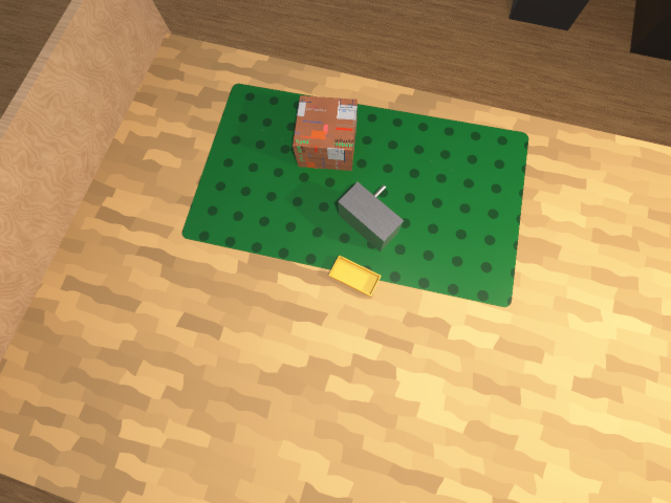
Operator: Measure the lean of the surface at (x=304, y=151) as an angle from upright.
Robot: roughly 1 deg
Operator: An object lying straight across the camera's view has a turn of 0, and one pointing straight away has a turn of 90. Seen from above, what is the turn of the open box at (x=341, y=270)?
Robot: roughly 27 deg
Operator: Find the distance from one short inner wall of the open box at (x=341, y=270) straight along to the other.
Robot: roughly 8.3cm
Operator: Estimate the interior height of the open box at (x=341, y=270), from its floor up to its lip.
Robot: roughly 1.5cm
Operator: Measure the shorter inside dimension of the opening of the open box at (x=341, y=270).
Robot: roughly 3.9cm
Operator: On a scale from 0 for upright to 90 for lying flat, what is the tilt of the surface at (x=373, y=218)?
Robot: roughly 90 deg
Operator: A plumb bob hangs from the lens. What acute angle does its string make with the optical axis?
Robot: roughly 14 deg
